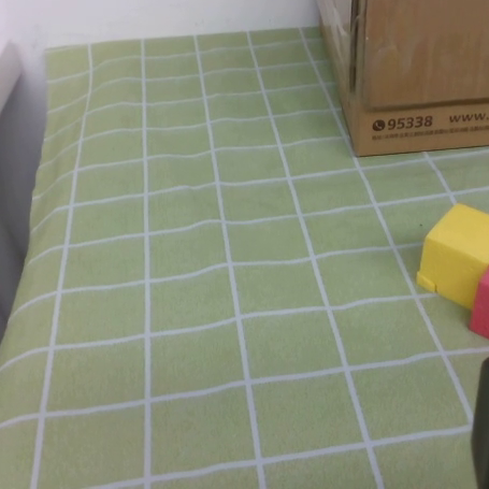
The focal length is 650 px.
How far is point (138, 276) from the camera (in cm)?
36.8
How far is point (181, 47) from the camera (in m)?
0.592
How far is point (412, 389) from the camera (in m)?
0.304
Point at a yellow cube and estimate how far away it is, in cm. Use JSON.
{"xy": [466, 239], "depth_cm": 32.9}
